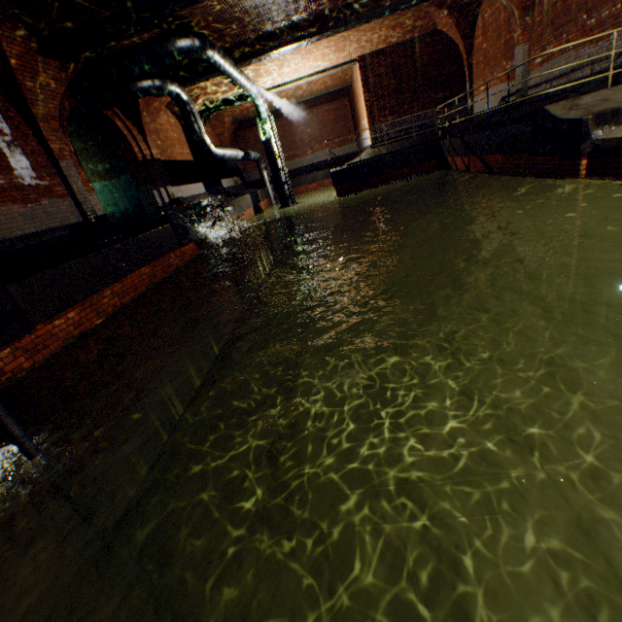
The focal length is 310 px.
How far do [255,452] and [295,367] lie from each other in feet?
11.0

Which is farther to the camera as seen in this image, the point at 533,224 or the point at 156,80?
the point at 156,80

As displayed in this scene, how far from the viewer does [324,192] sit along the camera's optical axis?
24625mm

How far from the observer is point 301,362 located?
10312 mm

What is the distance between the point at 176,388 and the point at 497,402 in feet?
24.8

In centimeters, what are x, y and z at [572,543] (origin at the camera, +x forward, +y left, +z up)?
(437, -368, -327)

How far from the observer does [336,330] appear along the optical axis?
39.2 ft

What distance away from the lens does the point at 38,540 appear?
260 centimetres

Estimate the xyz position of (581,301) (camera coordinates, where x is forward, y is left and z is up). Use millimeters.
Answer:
(7355, -6402, 218)

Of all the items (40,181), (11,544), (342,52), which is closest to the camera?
(11,544)

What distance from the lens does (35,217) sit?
751 centimetres

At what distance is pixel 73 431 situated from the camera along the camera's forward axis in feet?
16.6

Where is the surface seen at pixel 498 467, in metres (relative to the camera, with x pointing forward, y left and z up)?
(5.57, -3.35, -2.81)

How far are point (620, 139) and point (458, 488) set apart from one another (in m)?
6.73

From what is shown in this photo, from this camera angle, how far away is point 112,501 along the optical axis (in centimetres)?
549

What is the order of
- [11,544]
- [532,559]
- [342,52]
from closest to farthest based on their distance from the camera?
[11,544], [532,559], [342,52]

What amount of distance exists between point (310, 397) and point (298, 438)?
1450mm

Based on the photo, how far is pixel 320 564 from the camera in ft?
16.6

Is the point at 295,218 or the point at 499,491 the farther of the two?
the point at 295,218

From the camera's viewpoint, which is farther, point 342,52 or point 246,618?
point 342,52

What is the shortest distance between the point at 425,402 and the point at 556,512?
3.12m

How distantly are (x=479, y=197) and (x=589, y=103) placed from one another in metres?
4.65

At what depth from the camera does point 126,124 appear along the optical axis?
11523mm
